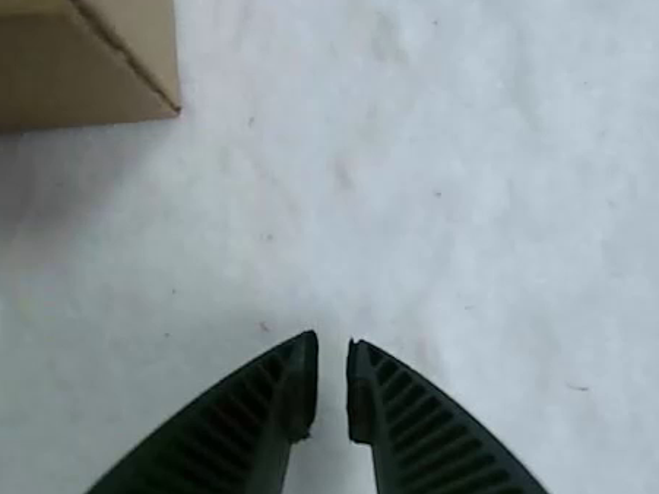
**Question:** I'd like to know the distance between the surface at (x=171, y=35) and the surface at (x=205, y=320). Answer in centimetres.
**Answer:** 6.6

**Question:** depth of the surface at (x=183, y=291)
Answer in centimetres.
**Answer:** 15.2

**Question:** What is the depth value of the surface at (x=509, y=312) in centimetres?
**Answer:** 14.6

